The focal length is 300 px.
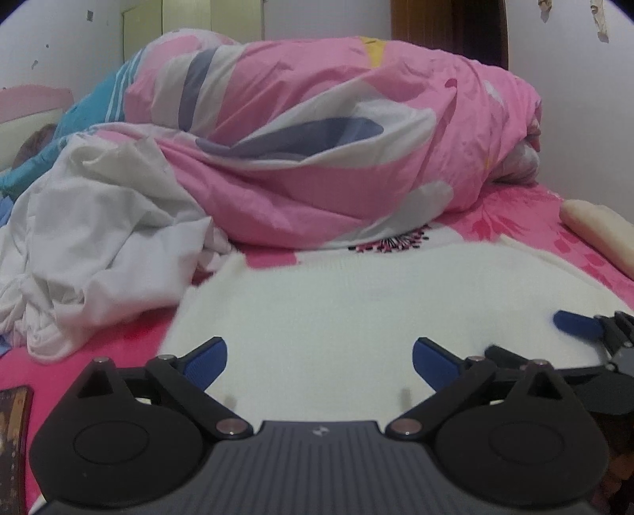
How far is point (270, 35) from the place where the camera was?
1807 mm

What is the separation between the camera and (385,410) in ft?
0.53

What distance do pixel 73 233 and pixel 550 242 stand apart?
0.70 metres

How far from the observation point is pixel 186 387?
7.6 cm

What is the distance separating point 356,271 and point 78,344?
308mm

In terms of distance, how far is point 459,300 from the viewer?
0.24 meters

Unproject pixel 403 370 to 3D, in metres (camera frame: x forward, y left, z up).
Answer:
(0.185, -0.057, -0.066)

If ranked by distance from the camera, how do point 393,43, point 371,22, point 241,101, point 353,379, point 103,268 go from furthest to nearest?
1. point 371,22
2. point 393,43
3. point 241,101
4. point 103,268
5. point 353,379

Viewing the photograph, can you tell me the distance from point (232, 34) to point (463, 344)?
89.22 inches

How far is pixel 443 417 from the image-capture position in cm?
6.3

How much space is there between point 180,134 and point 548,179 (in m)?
1.89

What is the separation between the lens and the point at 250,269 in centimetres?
31.9

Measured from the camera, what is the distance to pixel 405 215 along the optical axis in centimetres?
40.7

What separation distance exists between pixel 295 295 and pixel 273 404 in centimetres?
11.7

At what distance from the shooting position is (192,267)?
0.31 meters

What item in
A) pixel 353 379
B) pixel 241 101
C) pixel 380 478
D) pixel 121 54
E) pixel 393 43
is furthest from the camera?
pixel 121 54

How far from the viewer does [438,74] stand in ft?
1.60

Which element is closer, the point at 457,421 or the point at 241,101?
the point at 457,421

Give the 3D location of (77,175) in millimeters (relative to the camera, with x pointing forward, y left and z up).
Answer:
(272, 312, 126)

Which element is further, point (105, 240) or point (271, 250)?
point (271, 250)

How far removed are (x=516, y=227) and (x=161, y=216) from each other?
1.857 feet

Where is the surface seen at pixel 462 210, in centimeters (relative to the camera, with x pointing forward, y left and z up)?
(48.5, -26.1, 11.1)
